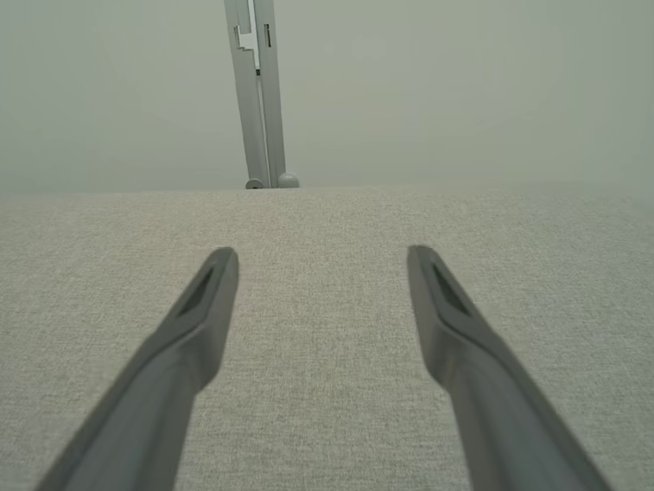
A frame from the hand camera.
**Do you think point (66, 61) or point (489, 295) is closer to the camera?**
point (489, 295)

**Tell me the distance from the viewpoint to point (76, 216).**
0.401 m

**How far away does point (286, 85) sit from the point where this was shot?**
0.580 m

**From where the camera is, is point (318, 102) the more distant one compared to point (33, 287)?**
yes

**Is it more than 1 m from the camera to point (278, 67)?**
no

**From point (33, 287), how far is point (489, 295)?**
0.334 m

